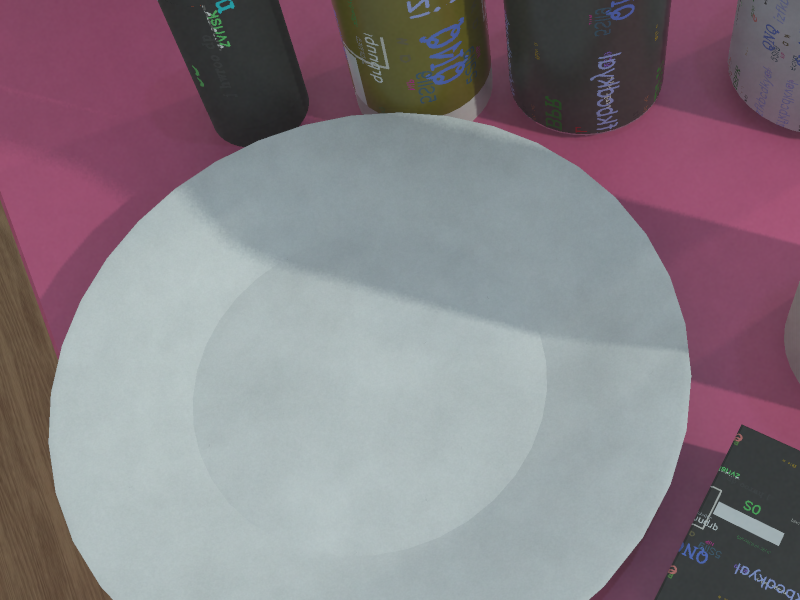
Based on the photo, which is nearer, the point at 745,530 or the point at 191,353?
the point at 745,530

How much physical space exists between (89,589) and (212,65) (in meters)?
0.90

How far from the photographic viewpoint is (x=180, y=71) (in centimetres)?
56.2

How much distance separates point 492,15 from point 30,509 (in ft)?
3.19

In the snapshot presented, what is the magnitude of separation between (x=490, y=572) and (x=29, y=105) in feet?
1.17

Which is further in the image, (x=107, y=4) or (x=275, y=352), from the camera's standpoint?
(x=107, y=4)

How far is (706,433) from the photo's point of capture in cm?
41.7

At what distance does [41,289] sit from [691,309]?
299mm

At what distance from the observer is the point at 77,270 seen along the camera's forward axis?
50.3cm

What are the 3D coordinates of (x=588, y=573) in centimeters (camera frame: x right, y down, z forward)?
(6.7, 9.7, 37.4)

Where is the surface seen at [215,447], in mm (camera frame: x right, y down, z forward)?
(-77, 62, 440)

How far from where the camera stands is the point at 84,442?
1.420 ft

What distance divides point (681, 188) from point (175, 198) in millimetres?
232

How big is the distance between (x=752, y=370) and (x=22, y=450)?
1102mm

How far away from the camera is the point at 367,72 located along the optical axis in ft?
1.59

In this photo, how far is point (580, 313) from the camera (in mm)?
442

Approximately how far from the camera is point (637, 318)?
42.8 cm

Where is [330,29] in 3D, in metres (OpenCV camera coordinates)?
(-0.037, -0.145, 0.563)

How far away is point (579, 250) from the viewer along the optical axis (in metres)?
0.45

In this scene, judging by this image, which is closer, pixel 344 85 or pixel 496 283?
pixel 496 283

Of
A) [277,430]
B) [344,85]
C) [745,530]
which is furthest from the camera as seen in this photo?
[344,85]

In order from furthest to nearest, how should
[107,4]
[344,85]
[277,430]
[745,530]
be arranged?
[107,4] > [344,85] > [277,430] > [745,530]

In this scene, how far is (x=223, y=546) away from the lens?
41.2 centimetres
